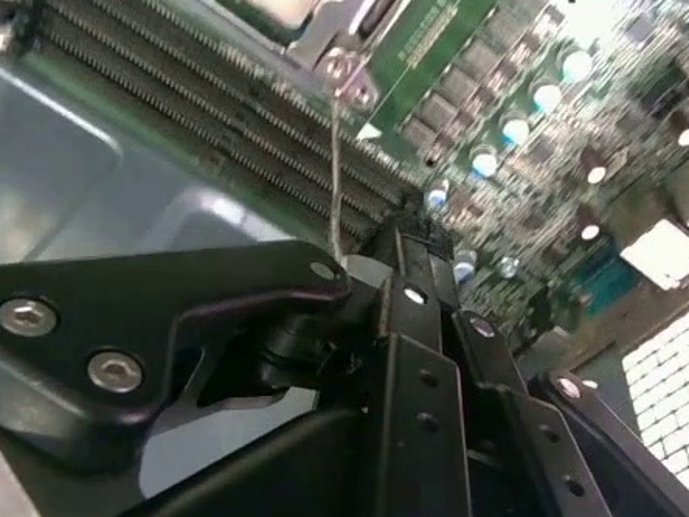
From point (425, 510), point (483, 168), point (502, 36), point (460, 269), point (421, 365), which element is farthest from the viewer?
point (460, 269)

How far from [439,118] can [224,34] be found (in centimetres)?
7.3

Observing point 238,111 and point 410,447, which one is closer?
point 410,447

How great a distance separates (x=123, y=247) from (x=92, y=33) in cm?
7.2

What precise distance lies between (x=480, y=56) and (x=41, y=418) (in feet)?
0.518

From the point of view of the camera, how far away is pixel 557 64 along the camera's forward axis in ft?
0.613

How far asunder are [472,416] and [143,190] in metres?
0.153

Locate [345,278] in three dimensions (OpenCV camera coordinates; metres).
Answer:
(0.000, 0.004, 0.113)

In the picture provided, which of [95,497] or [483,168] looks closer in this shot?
[95,497]

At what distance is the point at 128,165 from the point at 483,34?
12.6 cm

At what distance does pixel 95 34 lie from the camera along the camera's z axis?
20.5 centimetres

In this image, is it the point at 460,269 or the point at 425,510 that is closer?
the point at 425,510

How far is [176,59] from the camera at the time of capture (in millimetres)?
206

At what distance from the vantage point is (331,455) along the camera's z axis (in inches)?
3.04

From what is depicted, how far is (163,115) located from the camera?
0.718 feet

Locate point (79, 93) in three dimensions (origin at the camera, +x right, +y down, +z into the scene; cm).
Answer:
(-9.2, -5.7, 21.9)

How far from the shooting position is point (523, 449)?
85mm

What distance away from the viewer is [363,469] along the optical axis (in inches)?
2.88

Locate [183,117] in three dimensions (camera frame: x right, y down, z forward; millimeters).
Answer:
(-56, -49, 218)

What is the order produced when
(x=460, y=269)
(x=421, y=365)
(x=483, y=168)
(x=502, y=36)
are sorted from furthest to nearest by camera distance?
(x=460, y=269) > (x=483, y=168) > (x=502, y=36) > (x=421, y=365)

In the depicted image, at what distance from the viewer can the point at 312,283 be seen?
0.344 feet

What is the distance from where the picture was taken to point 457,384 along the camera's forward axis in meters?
0.092
